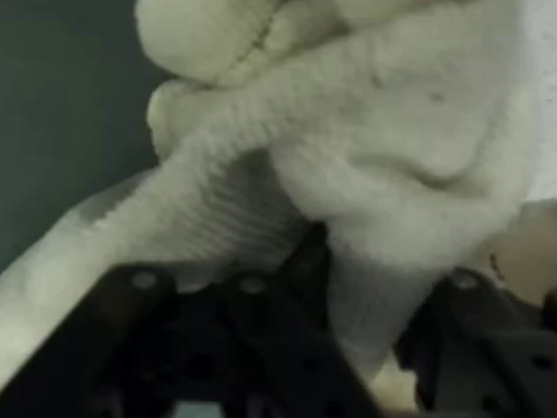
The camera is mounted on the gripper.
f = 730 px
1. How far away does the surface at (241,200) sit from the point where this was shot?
around 0.136 m
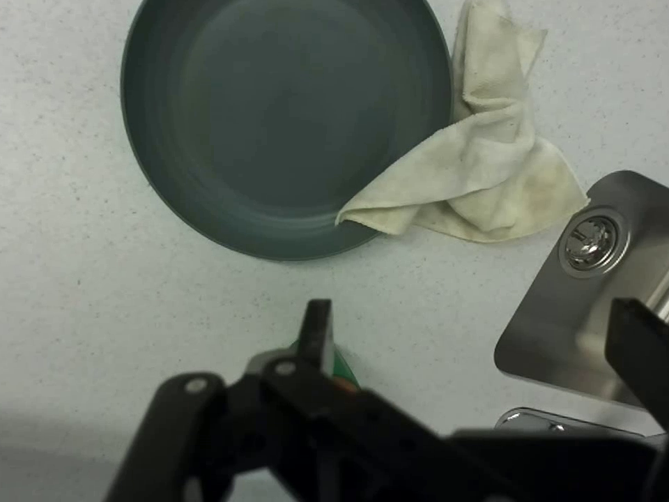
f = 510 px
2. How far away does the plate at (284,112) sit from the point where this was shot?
around 0.420 m
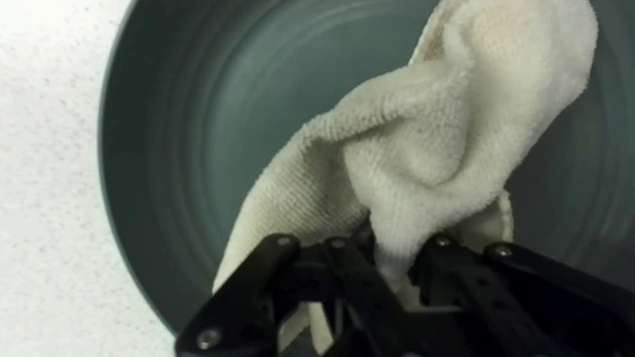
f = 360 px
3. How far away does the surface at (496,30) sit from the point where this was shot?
around 0.118 m
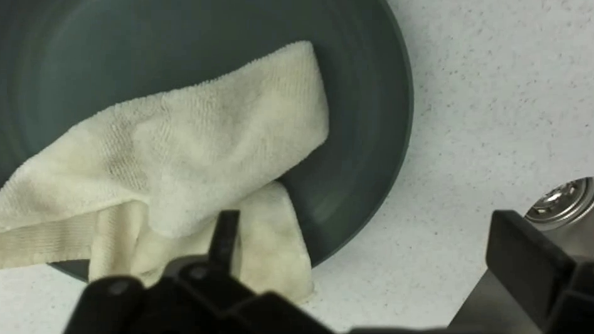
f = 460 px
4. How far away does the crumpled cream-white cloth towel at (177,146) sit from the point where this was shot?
around 0.243 m
